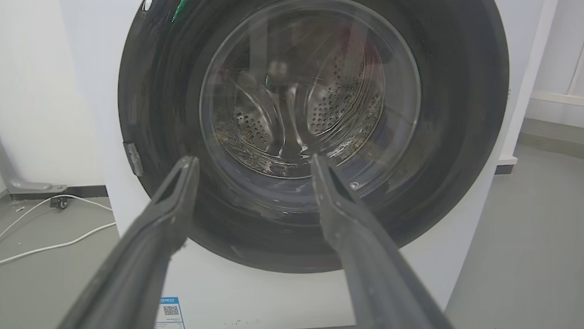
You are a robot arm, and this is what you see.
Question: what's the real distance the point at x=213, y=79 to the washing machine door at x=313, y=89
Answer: about 0.151 meters

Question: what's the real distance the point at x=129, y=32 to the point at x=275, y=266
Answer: about 0.395 meters

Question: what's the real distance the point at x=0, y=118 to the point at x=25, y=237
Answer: about 0.429 meters

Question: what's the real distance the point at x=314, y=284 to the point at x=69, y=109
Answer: about 0.963 meters

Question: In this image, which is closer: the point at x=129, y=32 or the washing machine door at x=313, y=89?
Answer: the point at x=129, y=32

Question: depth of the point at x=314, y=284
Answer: about 0.560 meters

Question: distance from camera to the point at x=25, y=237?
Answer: about 0.861 meters

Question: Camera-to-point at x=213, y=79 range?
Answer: about 0.381 meters

